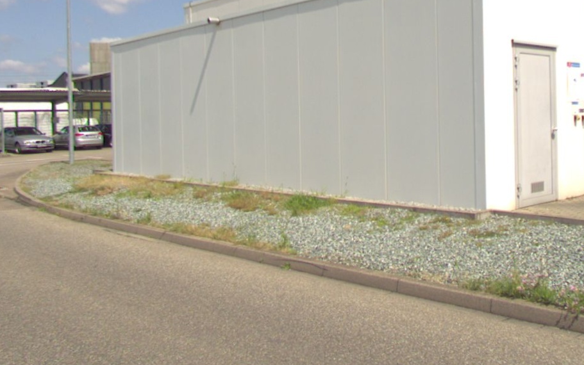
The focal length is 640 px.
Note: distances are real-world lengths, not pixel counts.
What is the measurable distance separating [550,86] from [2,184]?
16.3 metres

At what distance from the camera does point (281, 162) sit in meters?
11.3

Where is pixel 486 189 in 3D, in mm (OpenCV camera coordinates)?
(2480, 92, 7983)

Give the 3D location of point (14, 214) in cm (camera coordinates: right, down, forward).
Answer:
(-510, 55, 1267)

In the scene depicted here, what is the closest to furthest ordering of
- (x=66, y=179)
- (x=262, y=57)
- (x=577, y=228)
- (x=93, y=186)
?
1. (x=577, y=228)
2. (x=262, y=57)
3. (x=93, y=186)
4. (x=66, y=179)

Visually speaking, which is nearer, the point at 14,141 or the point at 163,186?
the point at 163,186

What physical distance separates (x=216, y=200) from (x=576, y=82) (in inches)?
248

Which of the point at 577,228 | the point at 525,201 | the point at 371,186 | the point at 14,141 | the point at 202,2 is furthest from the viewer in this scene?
the point at 14,141

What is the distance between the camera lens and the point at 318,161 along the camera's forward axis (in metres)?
10.5

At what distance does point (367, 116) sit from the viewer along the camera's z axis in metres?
9.54

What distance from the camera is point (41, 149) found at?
3590 cm

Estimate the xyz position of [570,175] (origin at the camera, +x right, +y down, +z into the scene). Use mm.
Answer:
(4221, -85, 9307)

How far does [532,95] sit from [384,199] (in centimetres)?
257

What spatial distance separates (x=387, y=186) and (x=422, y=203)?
2.32 ft

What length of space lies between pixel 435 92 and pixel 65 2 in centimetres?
1777

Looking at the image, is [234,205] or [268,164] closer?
[234,205]

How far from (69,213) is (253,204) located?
364cm

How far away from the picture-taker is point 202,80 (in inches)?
518

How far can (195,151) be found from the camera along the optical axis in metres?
13.6

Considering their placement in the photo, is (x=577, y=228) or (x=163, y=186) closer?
(x=577, y=228)

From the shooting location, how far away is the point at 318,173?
10.6 m

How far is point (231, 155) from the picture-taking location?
12558 mm

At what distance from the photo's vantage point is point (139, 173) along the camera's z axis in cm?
1567
